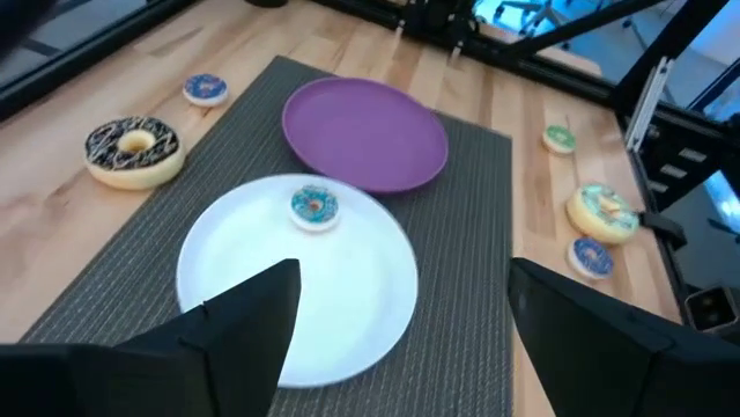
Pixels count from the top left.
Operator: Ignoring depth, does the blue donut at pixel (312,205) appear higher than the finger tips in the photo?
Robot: yes
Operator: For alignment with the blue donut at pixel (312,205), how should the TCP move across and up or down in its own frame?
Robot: left 6.8cm / down 6.0cm
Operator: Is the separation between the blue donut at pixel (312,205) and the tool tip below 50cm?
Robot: yes
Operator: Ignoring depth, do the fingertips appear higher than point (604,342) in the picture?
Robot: yes
